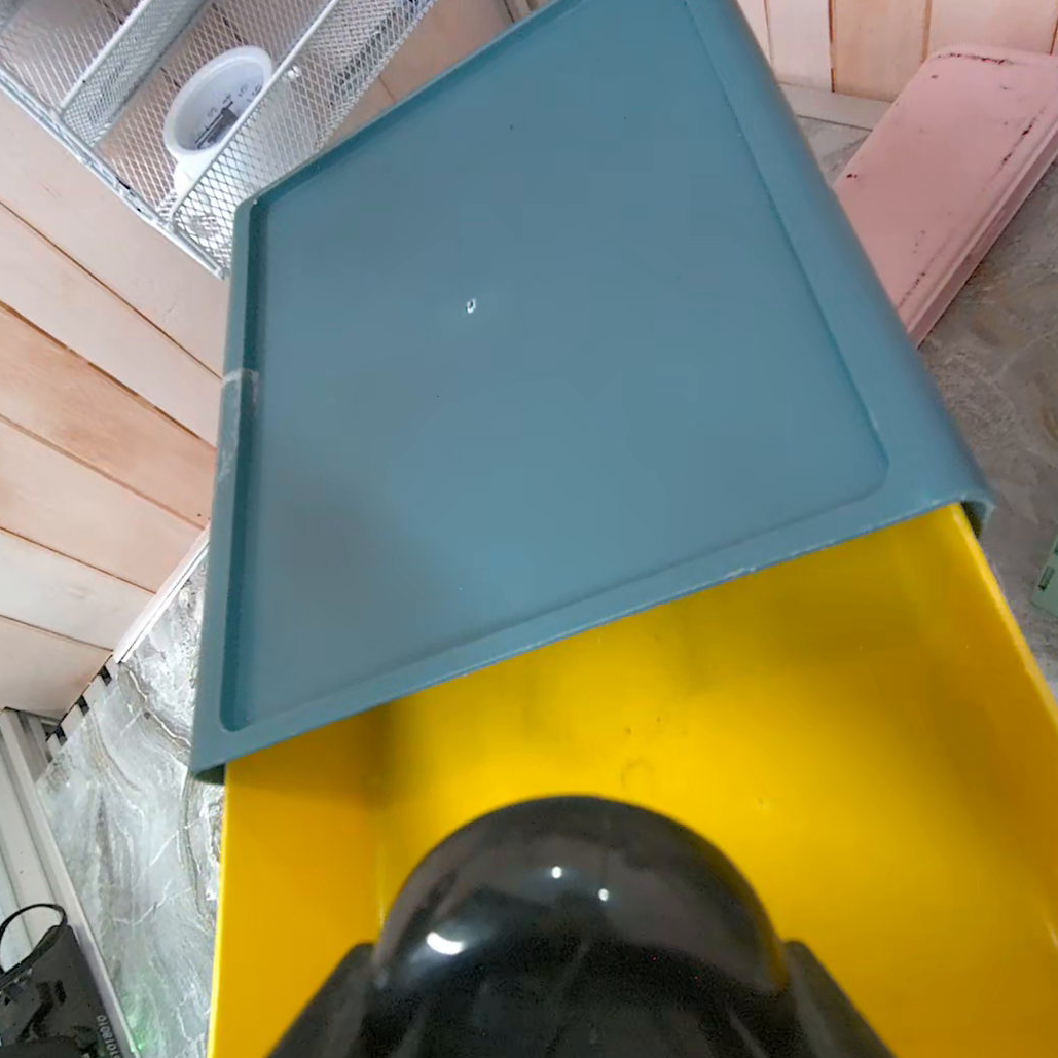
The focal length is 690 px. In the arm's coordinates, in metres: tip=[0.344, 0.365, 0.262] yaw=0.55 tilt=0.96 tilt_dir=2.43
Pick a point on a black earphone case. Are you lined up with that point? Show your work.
Black earphone case: at (581, 988)
Where the gripper would land, going straight down: (587, 977)
Error right in the picture: about 0.009 m
Error up in the picture: about 0.000 m
Picture right, in the arm's axes = (cos(yaw), sin(yaw)) = (cos(0.55), sin(0.55)) = (0.853, 0.523)
Picture up, in the arm's axes = (-sin(yaw), cos(yaw)) = (-0.523, 0.853)
Move = error right * picture right + error up * picture up = 0.009 * (0.853, 0.523) + 0.000 * (-0.523, 0.853) = (0.008, 0.005) m
Target = tip + move = (0.344, 0.365) + (0.008, 0.005) = (0.352, 0.370) m
Length of the move = sqrt(0.008^2 + 0.005^2) = 0.009 m
Lined up (within 0.02 m)? 0.009 < 0.02, so yes
